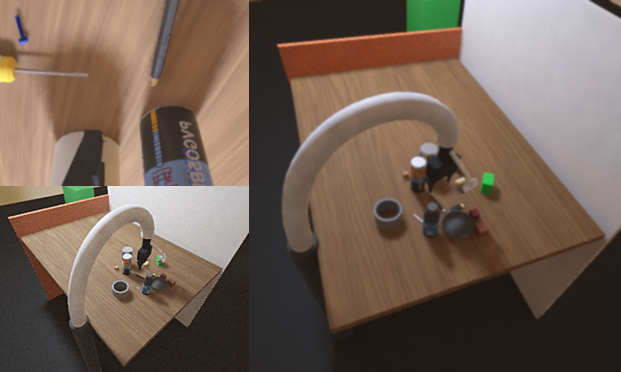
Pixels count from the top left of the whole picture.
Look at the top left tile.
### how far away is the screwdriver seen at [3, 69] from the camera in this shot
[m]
approx. 0.164m

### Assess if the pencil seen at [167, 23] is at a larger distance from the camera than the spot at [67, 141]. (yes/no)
no

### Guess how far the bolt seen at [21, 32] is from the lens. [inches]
approx. 6.2in

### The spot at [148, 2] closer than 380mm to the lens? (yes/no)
yes

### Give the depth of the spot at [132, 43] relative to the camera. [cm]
approx. 17.3cm

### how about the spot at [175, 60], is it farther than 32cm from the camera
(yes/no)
no

